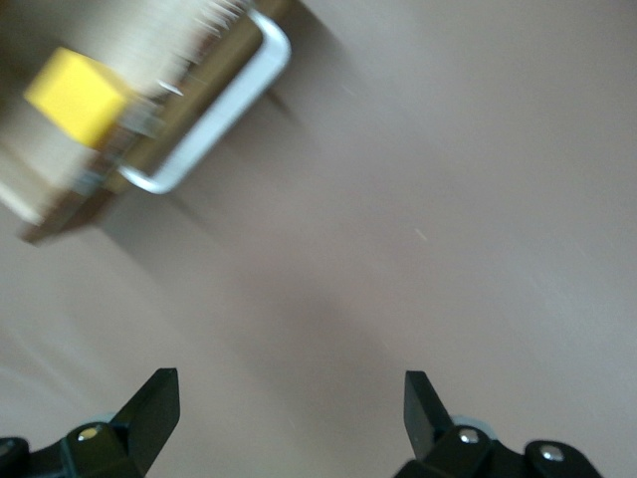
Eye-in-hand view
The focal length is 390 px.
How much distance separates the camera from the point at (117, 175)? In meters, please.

0.323 m

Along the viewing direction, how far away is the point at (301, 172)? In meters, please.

0.451 m

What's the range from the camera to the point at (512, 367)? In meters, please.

0.489 m

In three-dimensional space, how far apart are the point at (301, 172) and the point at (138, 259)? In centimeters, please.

23.1 cm

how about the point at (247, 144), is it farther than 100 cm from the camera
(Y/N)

N

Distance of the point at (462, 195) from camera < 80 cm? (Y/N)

Y

